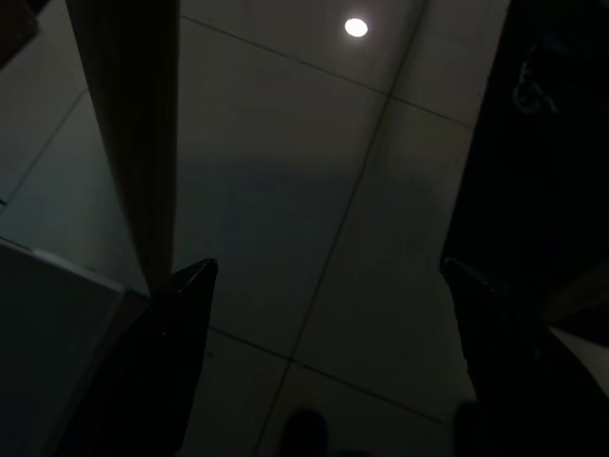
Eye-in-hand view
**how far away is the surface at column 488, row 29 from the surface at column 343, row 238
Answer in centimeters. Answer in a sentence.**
The straight-line distance between the surface at column 343, row 238 and the surface at column 488, row 29 is 66.9 centimetres.

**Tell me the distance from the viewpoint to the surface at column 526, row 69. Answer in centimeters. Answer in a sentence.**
The surface at column 526, row 69 sits 79.5 centimetres from the camera.

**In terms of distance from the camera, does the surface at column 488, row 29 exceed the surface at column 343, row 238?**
yes

